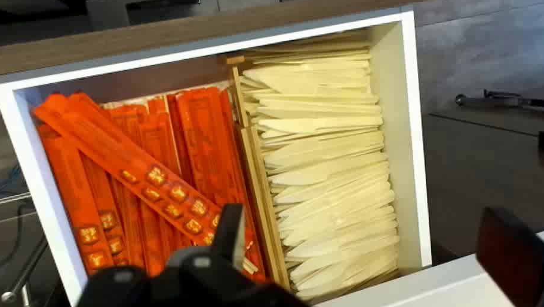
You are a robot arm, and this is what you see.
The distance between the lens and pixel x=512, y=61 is 143.9 cm.
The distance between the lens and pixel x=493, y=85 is 143.9 cm.
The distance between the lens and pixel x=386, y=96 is 49.9 cm.
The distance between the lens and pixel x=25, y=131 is 36.9 cm.
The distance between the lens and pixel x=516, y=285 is 13.1 cm.
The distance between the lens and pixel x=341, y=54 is 49.4 cm.
